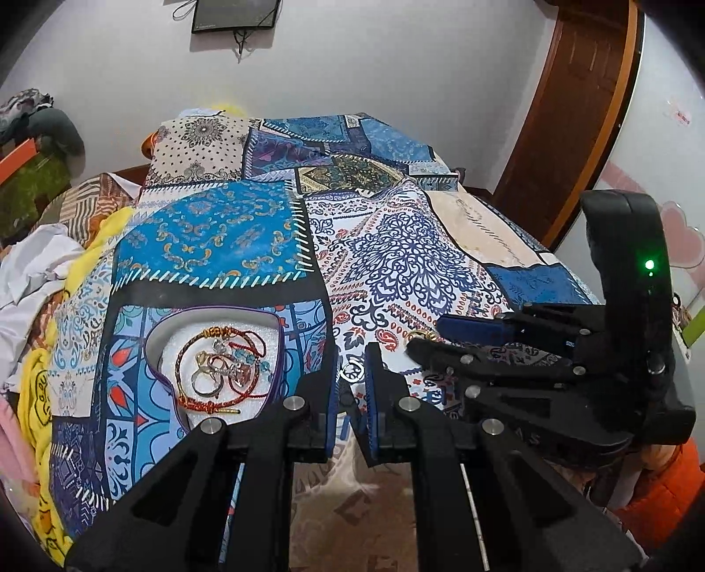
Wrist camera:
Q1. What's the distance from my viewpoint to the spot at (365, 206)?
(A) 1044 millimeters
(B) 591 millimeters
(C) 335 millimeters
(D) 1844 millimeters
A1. C

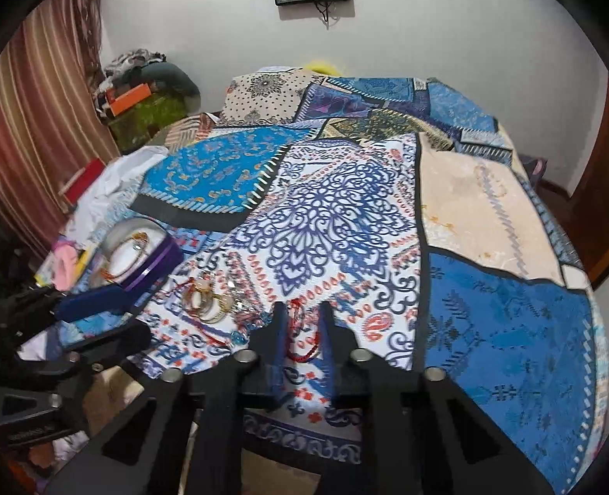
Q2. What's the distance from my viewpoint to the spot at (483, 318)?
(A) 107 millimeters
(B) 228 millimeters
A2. A

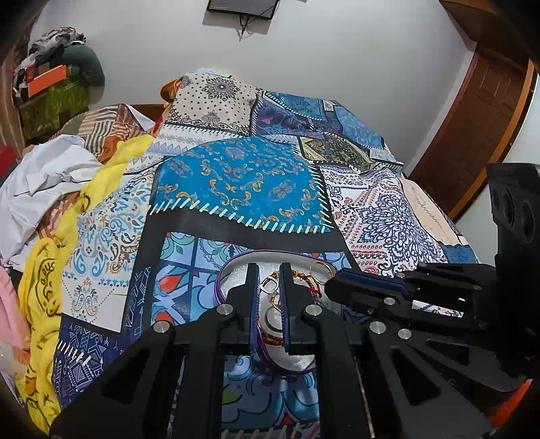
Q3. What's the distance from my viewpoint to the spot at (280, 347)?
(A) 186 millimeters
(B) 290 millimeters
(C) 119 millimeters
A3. C

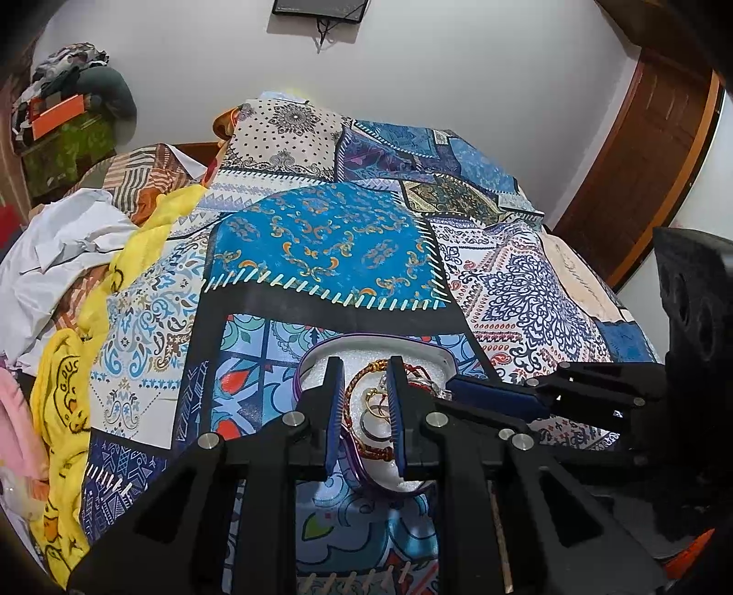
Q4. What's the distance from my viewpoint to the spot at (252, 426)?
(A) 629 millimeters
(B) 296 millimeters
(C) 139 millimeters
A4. C

